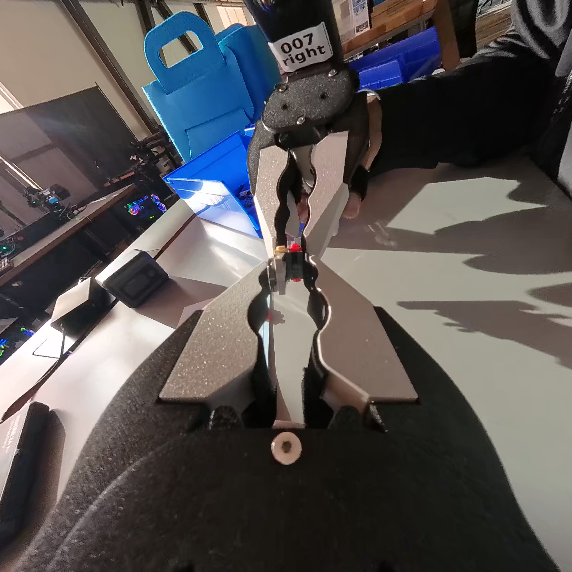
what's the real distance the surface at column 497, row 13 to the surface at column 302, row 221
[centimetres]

617 centimetres.

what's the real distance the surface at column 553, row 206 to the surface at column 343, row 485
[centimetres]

31 centimetres.

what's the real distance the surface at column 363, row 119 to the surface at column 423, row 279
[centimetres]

14 centimetres.

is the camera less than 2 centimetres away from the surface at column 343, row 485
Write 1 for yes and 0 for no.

0

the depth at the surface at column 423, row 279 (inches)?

8 inches.

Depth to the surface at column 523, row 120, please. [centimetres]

26 centimetres.

